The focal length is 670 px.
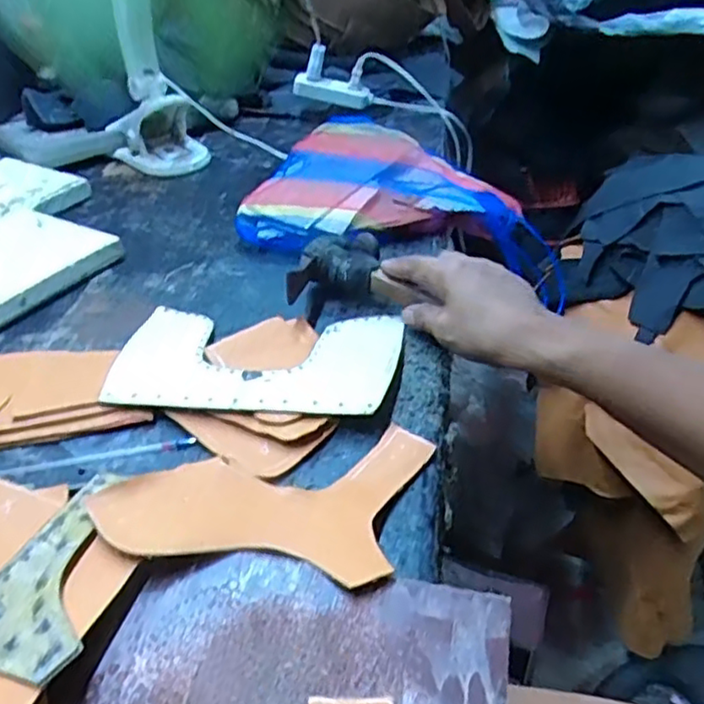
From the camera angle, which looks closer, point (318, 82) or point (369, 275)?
point (369, 275)

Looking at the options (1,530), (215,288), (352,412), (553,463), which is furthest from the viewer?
(553,463)

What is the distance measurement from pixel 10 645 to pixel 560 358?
0.317 meters

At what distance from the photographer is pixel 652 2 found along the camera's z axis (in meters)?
1.175

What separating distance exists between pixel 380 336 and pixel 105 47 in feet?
2.119

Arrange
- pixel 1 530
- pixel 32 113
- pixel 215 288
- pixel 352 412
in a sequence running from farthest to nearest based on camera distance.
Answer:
pixel 32 113 → pixel 215 288 → pixel 352 412 → pixel 1 530

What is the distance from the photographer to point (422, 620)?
301 millimetres

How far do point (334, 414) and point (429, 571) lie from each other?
0.392ft

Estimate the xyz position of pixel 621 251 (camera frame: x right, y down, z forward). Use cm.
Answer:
(36.3, -13.6, 90.2)

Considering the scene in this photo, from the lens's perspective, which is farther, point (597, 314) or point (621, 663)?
point (621, 663)

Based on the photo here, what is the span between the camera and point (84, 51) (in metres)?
0.902

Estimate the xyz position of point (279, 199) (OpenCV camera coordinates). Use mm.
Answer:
(-69, -146, 641)

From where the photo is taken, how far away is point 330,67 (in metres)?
0.965

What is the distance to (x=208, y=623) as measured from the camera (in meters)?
0.305

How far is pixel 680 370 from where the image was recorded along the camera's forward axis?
0.382 meters

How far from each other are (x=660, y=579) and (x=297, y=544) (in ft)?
2.781

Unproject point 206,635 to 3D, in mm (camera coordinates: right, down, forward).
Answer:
(-65, 127, 301)

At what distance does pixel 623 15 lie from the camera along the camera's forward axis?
3.856 ft

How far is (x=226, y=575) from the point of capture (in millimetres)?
324

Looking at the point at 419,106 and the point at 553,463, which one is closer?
the point at 419,106

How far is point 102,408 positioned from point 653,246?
0.726 m

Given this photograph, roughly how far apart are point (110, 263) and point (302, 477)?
32.3 cm

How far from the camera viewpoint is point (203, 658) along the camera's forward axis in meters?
0.293
